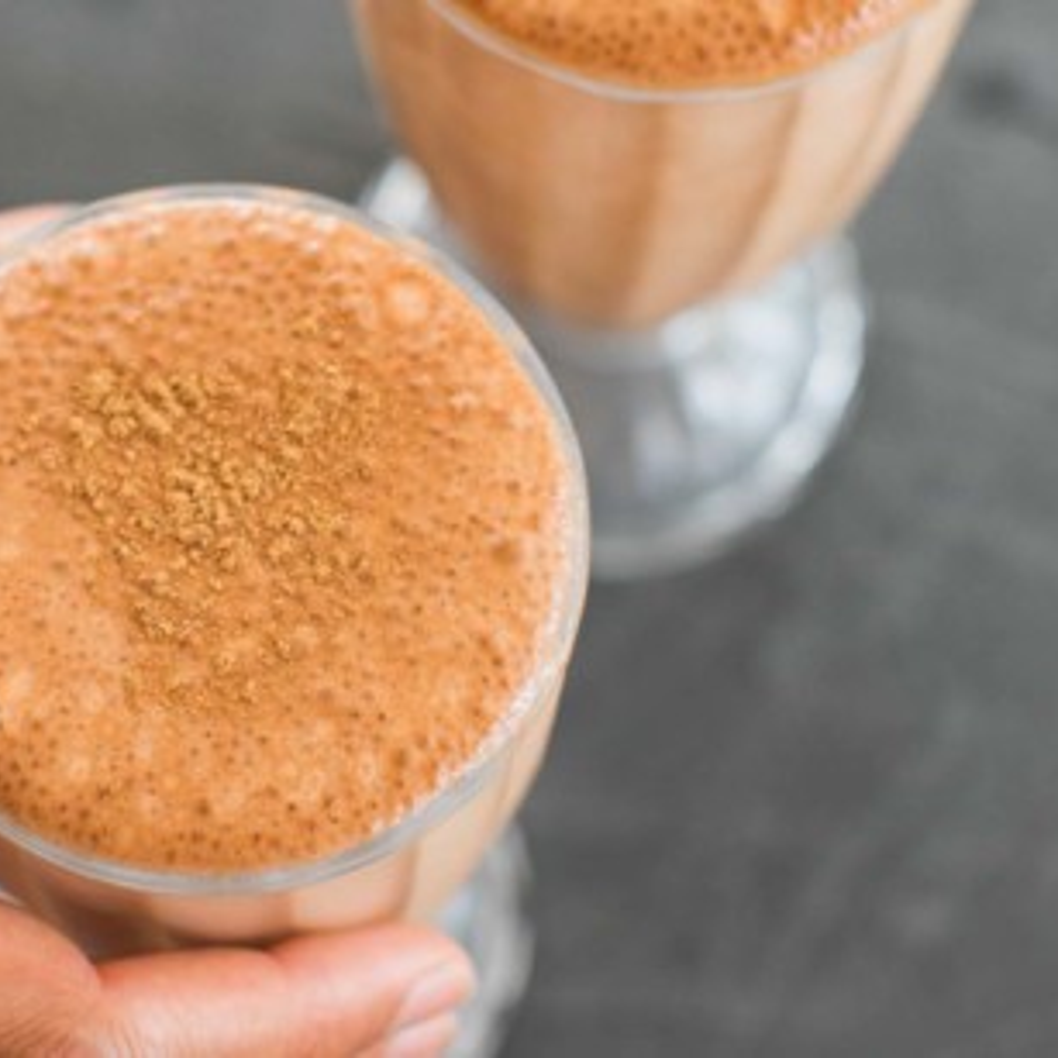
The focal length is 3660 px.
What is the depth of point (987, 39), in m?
0.57
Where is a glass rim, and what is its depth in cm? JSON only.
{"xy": [491, 742], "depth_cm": 40.6}
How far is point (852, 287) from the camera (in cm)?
57.1
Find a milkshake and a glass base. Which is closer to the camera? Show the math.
Milkshake: pixel (225, 563), depth ≈ 41.3 cm
Glass base: pixel (687, 398), depth ≈ 59.0 cm
Comparison: 41.3 < 59.0
Closer to the camera: milkshake
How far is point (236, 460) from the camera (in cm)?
41.7
